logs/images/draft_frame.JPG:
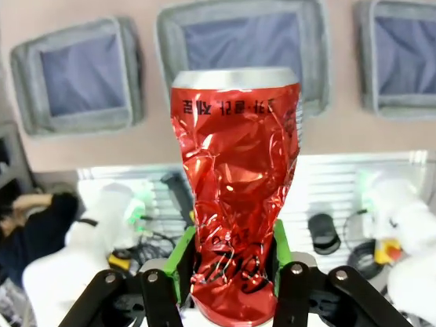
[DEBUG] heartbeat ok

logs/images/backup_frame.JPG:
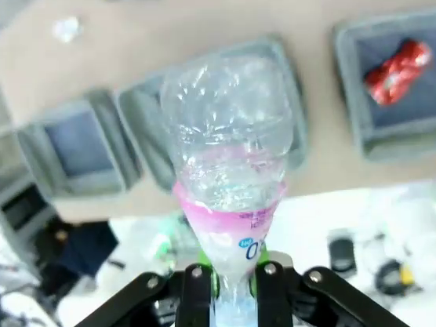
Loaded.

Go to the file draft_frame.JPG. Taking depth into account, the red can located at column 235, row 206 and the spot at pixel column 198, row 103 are four centimetres apart.
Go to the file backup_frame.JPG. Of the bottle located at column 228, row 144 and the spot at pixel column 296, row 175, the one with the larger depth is the spot at pixel column 296, row 175.
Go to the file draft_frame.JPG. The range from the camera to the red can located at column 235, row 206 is eleven centimetres.
